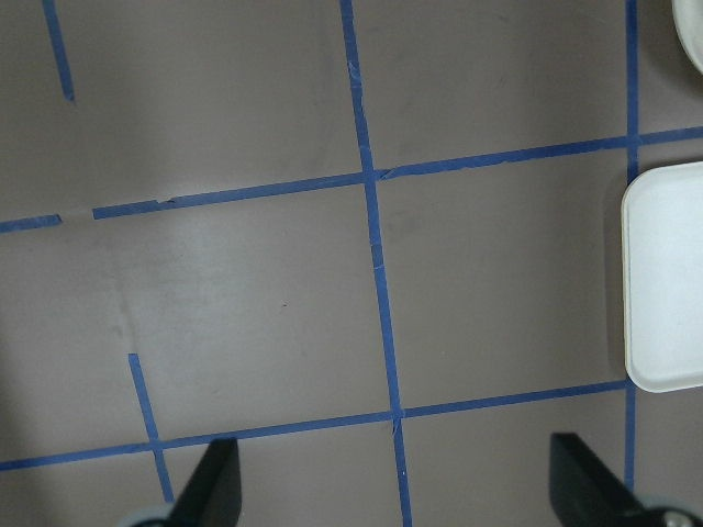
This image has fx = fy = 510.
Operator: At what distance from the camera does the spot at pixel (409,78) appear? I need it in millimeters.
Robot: Approximately 437 mm
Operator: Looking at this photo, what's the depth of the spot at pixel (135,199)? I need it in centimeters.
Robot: Approximately 45.7 cm
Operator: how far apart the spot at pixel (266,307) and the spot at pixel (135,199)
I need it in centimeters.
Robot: Approximately 15.3 cm
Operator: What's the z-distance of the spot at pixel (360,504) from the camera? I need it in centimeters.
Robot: Approximately 54.1 cm
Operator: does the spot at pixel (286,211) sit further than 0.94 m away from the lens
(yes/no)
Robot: No
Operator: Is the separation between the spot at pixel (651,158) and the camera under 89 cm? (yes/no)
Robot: Yes
